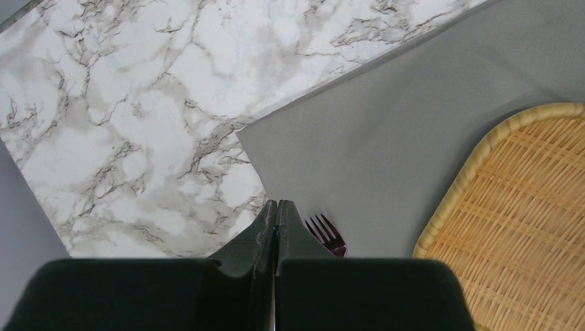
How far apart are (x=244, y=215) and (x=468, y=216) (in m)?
0.207

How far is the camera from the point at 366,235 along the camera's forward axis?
28.0 cm

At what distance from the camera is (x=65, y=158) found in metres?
0.343

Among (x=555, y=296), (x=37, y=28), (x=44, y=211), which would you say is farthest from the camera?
(x=44, y=211)

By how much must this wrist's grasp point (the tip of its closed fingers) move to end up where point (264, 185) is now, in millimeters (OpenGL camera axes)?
(-23, 2, -146)

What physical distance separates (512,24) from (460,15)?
37 mm

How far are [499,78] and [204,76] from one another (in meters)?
0.252

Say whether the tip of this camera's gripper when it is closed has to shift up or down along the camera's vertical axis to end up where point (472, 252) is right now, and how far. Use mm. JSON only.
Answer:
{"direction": "down", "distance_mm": 53}

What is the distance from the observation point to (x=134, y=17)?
28.5 centimetres

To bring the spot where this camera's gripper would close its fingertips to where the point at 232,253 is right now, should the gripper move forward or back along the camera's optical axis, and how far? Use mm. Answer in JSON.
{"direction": "back", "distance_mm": 68}

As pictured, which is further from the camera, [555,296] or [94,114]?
[94,114]

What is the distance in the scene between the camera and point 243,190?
0.305 metres

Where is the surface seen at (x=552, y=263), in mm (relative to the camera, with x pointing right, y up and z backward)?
(216, -79, -248)

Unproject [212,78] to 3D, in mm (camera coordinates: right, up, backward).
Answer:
(-78, 86, -283)

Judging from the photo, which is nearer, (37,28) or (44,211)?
(37,28)

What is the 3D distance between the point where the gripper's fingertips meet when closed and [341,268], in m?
0.116

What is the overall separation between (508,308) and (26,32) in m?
0.544

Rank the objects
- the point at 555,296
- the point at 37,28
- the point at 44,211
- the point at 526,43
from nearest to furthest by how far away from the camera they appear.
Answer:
the point at 526,43 < the point at 555,296 < the point at 37,28 < the point at 44,211

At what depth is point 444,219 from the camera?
24.1 cm

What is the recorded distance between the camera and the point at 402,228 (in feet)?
0.887

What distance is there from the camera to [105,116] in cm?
31.8

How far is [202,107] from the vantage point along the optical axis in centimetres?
29.3

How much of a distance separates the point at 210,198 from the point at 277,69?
0.492 feet

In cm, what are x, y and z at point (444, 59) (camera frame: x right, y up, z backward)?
(11.8, 8.6, -23.4)

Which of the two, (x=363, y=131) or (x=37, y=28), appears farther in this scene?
(x=37, y=28)

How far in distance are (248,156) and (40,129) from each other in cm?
25.7

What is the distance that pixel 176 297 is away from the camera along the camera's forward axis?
3.1 cm
